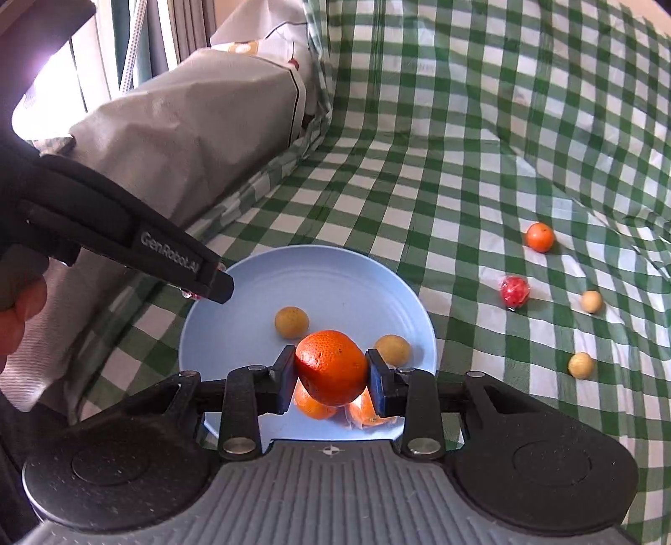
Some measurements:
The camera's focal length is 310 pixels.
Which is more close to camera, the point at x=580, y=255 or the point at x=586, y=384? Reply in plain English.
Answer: The point at x=586, y=384.
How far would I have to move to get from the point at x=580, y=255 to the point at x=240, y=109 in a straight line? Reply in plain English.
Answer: It comes to 48 cm.
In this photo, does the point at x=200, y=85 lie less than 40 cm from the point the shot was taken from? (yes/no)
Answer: yes
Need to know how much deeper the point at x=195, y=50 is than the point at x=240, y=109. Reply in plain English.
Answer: By about 32 cm.
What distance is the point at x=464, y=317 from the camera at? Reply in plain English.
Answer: 27 cm or so.
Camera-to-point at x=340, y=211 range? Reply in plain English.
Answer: 37 cm or so.
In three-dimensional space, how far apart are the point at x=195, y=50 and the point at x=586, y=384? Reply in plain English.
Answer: That's roughly 107 cm.
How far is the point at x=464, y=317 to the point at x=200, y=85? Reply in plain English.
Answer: Somewhere around 38 cm.
